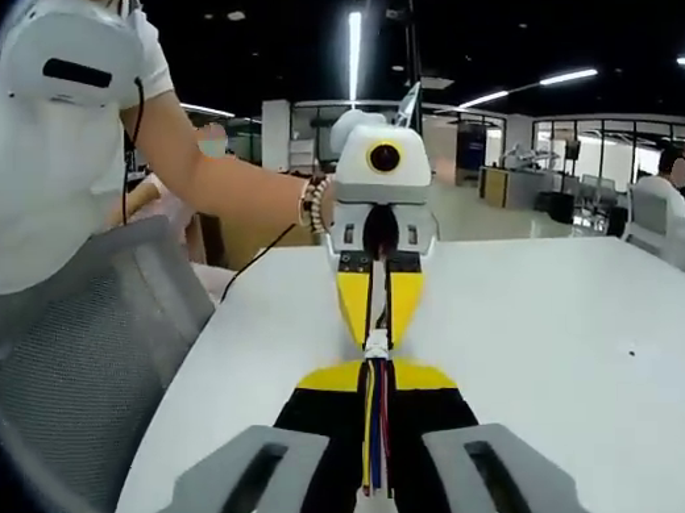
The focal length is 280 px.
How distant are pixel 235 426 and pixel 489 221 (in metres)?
4.083

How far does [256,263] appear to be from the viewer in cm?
58.2

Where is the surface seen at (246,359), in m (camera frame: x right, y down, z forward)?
(-0.117, 0.125, 0.308)

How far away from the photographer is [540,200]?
12.962ft

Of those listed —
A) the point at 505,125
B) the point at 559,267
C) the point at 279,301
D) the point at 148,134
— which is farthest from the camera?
the point at 505,125

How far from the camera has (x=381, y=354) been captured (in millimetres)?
129

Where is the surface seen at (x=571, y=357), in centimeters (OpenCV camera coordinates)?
(28.2, 13.5, 24.8)

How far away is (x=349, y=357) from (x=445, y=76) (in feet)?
18.377

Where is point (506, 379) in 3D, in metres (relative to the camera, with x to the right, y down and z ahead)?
(0.174, 0.139, 0.245)

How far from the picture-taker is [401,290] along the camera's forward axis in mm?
166

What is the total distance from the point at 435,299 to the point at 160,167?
46.7 cm

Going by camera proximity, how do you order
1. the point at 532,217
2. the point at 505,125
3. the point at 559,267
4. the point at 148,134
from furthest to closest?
the point at 505,125
the point at 532,217
the point at 559,267
the point at 148,134

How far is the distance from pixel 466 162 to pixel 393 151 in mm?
6024

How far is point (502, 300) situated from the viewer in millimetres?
397

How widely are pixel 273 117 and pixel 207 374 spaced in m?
6.238

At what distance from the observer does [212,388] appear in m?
0.259

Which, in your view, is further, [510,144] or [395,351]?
[510,144]

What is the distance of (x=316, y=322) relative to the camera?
38.0 cm

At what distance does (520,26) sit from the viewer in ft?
6.382

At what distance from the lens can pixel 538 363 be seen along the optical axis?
0.835 ft

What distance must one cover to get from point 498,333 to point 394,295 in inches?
9.91

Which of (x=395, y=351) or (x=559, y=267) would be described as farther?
(x=559, y=267)

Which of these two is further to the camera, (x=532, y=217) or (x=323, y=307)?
(x=532, y=217)
